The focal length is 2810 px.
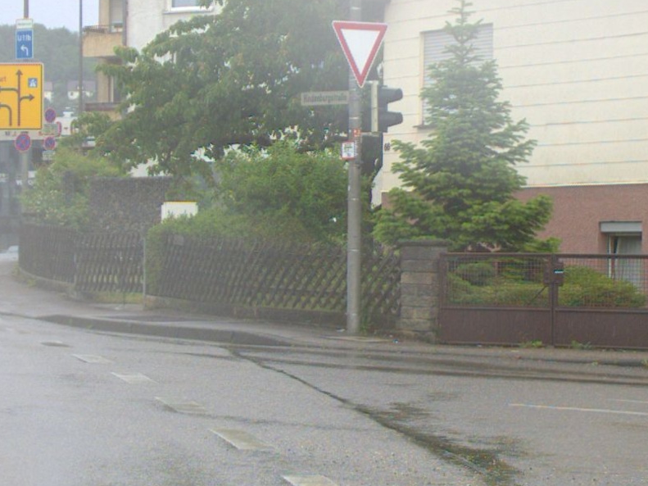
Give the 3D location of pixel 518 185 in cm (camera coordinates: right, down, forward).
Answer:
(222, -65, 3219)

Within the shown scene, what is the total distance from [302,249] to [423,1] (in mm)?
6847

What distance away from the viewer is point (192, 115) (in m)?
41.8

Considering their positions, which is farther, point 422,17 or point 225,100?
point 225,100

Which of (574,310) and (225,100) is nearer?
(574,310)

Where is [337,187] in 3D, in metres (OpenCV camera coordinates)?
(0.17, -0.71, 36.34)

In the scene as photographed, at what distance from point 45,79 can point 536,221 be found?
31561 millimetres

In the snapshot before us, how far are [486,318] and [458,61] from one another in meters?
7.91

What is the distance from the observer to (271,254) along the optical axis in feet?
110

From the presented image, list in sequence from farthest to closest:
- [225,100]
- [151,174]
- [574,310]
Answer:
[151,174], [225,100], [574,310]

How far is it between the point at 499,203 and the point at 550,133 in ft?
13.8

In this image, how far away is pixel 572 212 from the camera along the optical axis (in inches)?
1264

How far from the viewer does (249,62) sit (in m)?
42.6

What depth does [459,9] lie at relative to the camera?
38.0 meters

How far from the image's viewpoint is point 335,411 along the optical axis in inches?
797

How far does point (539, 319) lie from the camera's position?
30.5 m

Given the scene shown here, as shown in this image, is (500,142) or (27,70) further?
(27,70)

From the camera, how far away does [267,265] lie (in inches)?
1329

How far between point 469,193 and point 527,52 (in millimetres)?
4866

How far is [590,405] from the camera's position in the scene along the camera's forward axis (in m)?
21.2

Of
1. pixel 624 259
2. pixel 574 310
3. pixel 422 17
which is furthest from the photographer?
pixel 422 17

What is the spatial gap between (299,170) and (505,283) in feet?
18.3

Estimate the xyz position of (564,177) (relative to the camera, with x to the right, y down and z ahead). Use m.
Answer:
(3.06, -0.83, 35.85)
